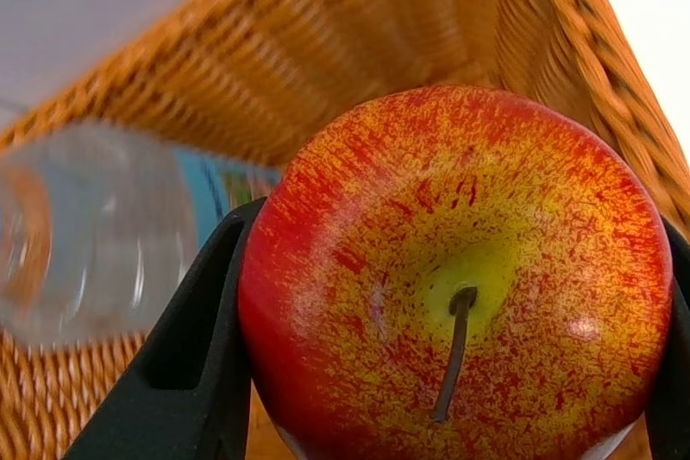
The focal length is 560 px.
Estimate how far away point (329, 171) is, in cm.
8.8
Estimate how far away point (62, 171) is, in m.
0.13
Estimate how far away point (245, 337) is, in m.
0.10
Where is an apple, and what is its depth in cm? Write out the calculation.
Position in the image: (454, 299)
Edges: (240, 281), (666, 331)
Apparent size = sqrt((666 - 240)**2 + (331 - 281)**2) = 429 px
Actual size ~ 7.0 cm
Depth = focal length * actual size / apparent size = 560 * 7.0 / 429 = 9.1 cm
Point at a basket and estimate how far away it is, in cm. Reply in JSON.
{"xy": [366, 40], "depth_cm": 23.2}
